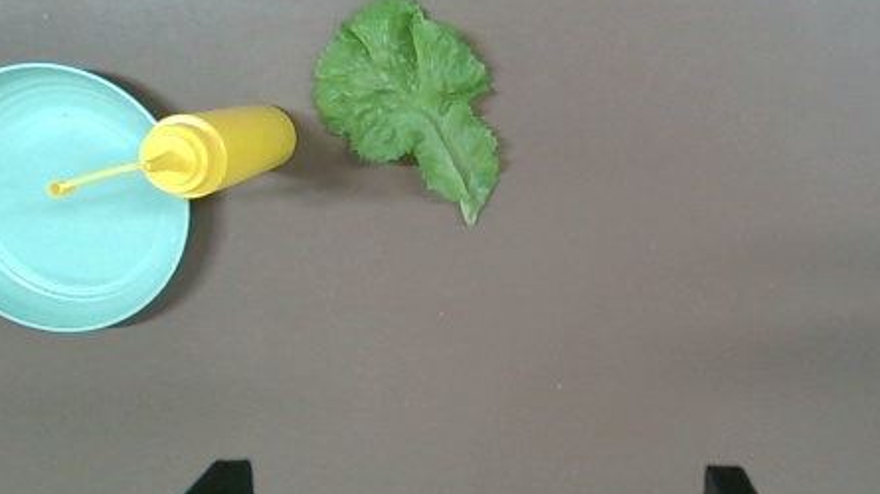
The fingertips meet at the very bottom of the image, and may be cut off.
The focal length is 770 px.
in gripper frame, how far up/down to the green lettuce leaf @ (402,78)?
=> 10.5 cm up.
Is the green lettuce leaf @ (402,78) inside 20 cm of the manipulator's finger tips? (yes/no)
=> No.
